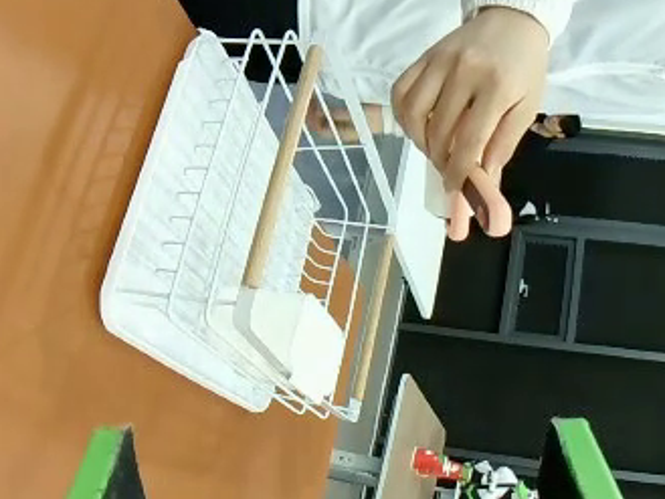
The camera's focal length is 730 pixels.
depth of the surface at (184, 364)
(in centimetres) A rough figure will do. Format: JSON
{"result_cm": 75}
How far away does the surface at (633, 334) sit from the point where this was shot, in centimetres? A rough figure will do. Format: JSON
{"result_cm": 485}
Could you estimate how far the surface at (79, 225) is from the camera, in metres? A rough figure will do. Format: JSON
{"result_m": 0.57}
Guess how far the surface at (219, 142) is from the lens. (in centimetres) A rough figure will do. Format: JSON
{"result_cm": 78}
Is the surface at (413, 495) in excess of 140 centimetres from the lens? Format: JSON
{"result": true}
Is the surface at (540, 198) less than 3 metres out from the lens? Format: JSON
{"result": false}
